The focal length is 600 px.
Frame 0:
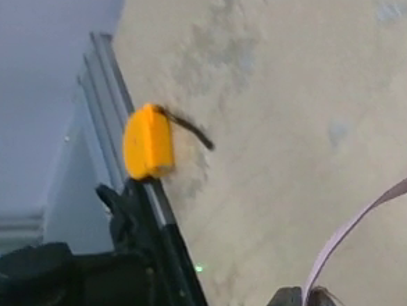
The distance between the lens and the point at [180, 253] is 48.4 centimetres.
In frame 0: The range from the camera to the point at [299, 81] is 34.7 centimetres.
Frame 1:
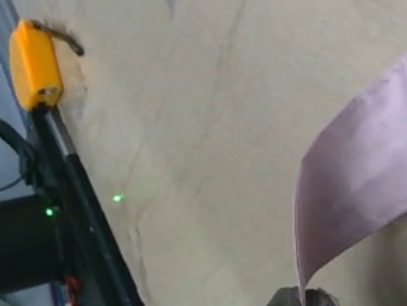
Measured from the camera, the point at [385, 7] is 13.9 centimetres away.
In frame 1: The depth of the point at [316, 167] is 16.2 centimetres.
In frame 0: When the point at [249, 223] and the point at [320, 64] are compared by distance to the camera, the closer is the point at [320, 64].
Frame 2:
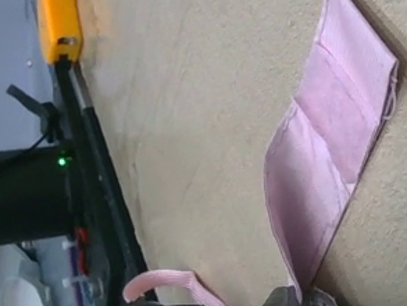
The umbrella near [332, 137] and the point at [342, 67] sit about 1.7 centimetres from each other.
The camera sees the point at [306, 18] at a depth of 14.1 centimetres.
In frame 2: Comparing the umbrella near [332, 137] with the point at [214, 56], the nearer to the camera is the umbrella near [332, 137].
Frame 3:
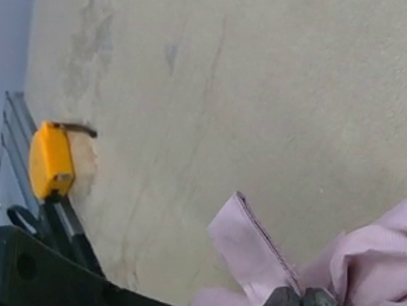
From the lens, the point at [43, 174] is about 52.0 centimetres away.
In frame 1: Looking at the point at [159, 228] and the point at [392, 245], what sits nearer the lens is the point at [392, 245].
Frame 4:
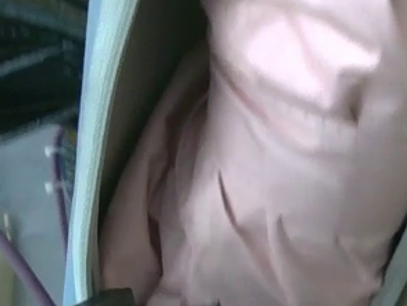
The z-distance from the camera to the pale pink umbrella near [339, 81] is 11.0 centimetres.
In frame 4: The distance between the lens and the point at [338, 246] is 13.8 centimetres.
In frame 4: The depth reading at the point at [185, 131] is 15.7 centimetres.
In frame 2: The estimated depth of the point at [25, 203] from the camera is 41.2 centimetres.
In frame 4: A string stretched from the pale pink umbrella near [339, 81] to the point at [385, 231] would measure 4.8 centimetres.
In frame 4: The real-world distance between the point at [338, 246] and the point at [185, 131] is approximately 4.9 centimetres.
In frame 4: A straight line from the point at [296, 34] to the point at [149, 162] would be 5.9 centimetres long.
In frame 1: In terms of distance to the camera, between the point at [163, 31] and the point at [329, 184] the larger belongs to the point at [163, 31].
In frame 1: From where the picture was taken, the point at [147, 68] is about 28.7 centimetres away.
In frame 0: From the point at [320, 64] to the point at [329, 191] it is 7.0 centimetres.
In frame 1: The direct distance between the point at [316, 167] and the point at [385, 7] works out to 4.7 centimetres.
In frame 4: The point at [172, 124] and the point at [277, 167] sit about 3.8 centimetres from each other.
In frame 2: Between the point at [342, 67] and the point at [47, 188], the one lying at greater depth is the point at [47, 188].
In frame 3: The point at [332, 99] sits 21.4 centimetres from the camera.
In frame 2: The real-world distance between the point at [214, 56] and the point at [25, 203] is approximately 24.8 centimetres.
